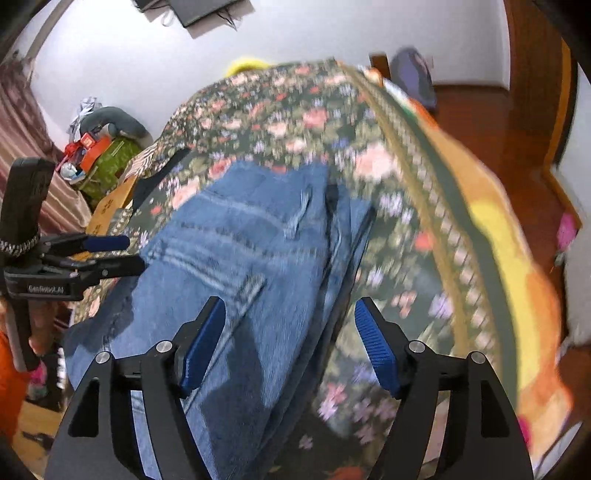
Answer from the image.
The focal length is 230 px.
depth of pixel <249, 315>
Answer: ~14.1 cm
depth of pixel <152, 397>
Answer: ~4.6 cm
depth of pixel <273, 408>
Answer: ~10.9 cm
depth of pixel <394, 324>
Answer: ~8.5 cm
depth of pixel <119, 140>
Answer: ~121.7 cm
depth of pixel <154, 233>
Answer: ~27.9 cm
